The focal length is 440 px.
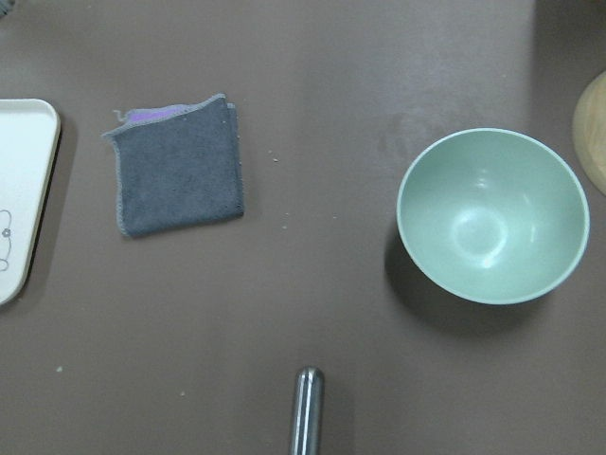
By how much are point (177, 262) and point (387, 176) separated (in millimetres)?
211

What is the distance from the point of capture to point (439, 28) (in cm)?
42.8

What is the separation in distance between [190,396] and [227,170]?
206 millimetres

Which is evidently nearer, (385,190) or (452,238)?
(452,238)

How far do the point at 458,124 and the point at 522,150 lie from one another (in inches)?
2.98

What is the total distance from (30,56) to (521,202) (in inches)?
21.31

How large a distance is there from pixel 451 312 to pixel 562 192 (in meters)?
0.125

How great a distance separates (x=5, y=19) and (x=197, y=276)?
0.406 metres

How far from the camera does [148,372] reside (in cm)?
39.0

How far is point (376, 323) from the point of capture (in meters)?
0.369

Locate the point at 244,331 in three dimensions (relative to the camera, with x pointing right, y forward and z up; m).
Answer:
(-0.052, 0.385, -0.093)

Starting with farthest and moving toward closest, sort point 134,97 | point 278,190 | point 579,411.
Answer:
point 134,97, point 278,190, point 579,411

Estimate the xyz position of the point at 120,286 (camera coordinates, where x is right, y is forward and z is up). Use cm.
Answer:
(-17.4, 41.5, -5.7)

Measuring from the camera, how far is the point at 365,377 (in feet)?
1.179

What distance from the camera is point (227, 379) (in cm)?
37.8

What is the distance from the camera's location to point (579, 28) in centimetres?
40.5

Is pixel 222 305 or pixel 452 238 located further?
pixel 222 305

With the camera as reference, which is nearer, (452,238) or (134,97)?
(452,238)

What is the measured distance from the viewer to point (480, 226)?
1.209ft

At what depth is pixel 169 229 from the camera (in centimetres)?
42.1

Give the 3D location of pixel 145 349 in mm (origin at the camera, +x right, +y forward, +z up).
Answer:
(-144, 396, -111)

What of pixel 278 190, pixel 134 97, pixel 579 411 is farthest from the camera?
pixel 134 97

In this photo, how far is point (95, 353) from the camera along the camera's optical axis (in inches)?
15.86
